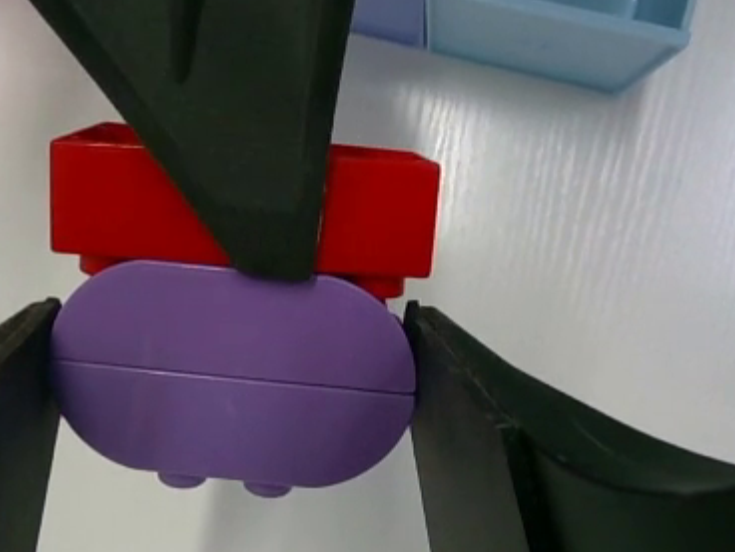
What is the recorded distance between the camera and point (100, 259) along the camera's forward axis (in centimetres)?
12.9

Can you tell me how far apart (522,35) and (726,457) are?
0.17m

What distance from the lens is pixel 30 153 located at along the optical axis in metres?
0.31

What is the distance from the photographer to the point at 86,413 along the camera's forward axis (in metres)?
0.13

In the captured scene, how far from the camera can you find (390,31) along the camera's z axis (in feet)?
0.93

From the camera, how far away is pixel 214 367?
13.0 cm

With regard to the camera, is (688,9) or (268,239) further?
(688,9)

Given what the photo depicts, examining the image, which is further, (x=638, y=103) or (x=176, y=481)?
(x=638, y=103)

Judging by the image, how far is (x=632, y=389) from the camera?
29.7 cm

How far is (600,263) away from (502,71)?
0.08 m

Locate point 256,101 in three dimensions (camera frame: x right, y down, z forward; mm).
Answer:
(-16, -26, 113)

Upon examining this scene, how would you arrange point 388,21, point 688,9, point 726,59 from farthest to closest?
point 726,59 > point 388,21 > point 688,9

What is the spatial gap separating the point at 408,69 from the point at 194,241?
0.20 metres

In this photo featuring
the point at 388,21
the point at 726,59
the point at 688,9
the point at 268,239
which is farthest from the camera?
the point at 726,59

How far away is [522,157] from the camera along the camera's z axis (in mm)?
299

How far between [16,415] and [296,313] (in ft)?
0.15

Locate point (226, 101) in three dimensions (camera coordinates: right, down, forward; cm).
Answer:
(-2.1, -2.6, 11.3)

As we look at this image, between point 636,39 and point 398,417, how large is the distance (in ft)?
0.48

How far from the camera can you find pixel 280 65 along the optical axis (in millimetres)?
112

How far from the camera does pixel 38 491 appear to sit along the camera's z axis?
124 millimetres

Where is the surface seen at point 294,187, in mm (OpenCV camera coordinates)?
(-11, -14, 119)

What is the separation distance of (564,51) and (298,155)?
16.7 cm

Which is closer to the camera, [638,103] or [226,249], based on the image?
[226,249]
